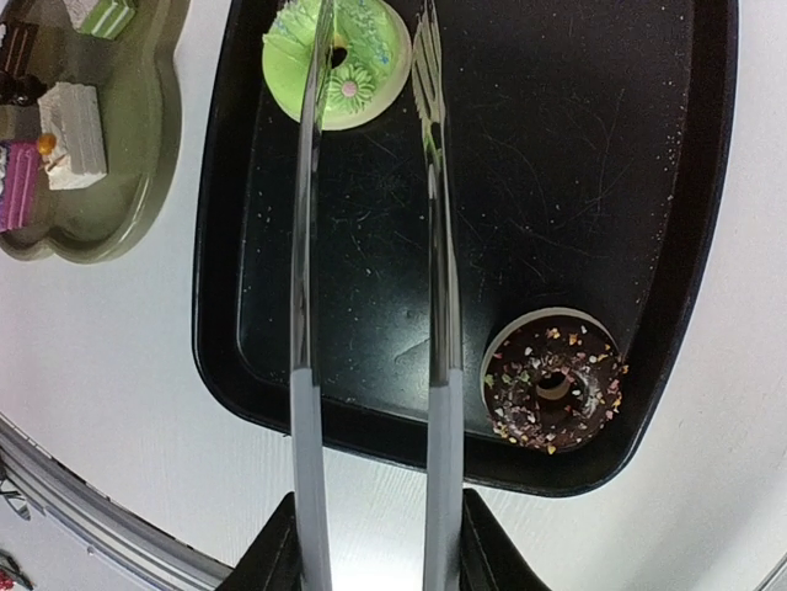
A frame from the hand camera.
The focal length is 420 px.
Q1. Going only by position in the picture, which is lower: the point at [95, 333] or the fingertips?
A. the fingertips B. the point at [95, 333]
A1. A.

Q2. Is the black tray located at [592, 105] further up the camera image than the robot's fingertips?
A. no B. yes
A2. B.

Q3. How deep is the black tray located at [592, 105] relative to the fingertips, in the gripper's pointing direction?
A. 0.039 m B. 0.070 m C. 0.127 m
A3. C.

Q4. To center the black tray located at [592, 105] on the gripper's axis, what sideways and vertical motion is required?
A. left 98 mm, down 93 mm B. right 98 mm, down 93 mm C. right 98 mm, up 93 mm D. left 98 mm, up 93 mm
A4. C.

